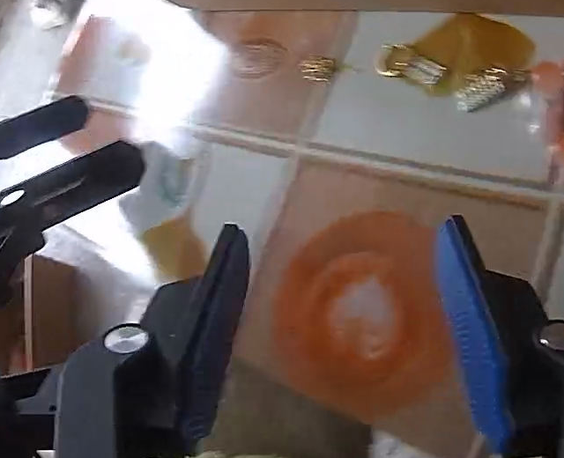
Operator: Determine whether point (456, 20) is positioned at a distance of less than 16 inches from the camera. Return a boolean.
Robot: true
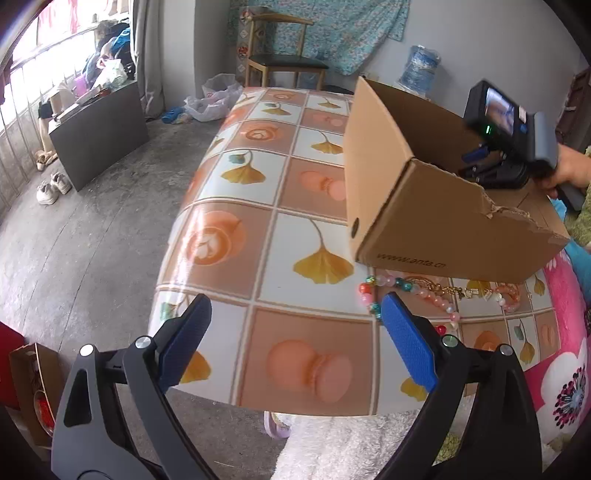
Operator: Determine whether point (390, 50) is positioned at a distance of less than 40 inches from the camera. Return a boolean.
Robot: false
